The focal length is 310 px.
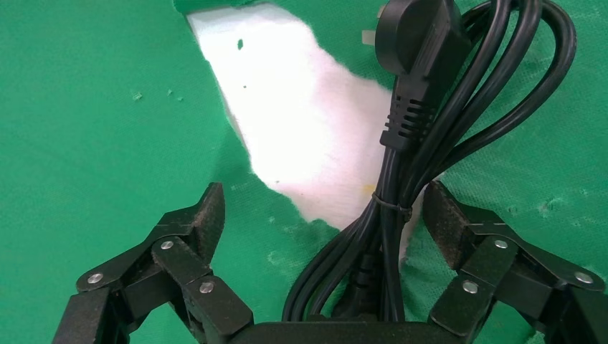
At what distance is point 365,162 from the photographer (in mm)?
150

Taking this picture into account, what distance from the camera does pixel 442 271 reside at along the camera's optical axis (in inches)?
5.83

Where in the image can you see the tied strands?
(399, 179)

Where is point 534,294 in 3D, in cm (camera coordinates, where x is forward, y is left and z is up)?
(9.5, -7.1, -3.7)

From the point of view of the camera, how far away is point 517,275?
97mm

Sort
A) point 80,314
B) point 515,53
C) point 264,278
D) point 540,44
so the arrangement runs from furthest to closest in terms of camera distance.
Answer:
point 264,278, point 540,44, point 515,53, point 80,314

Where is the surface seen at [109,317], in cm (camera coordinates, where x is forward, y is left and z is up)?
(8.3, 5.3, -3.8)

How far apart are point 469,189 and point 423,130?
4.8cm

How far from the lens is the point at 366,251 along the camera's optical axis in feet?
0.44

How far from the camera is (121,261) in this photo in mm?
101

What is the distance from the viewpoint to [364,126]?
0.15 metres

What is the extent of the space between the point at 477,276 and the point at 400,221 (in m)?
0.04

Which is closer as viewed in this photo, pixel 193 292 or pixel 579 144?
pixel 193 292

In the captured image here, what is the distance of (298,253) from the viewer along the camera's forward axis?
6.47 inches

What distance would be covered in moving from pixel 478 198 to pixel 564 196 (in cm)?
3.4

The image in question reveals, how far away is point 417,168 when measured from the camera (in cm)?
11.8

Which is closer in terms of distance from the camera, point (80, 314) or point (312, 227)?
point (80, 314)
